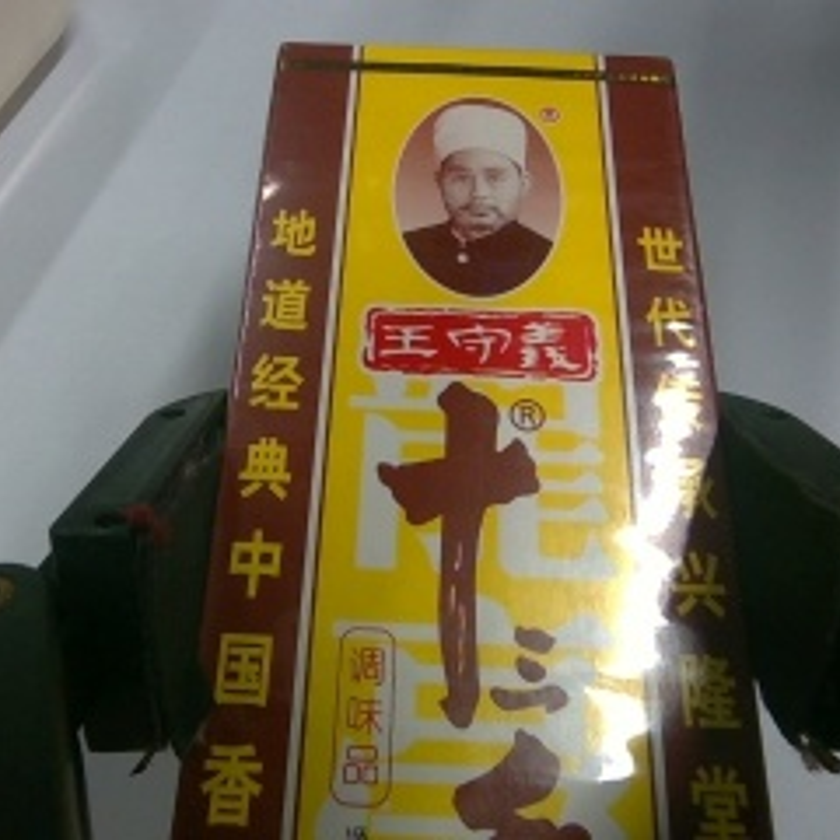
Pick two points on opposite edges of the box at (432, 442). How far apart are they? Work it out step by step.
True size ≈ 5.1 cm
Edge pixels: (229, 442), (712, 442)
Apparent size = 712 - 229 = 483 px
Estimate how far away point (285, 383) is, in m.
0.082
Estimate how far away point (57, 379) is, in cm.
15.3
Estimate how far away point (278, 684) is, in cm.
7.0
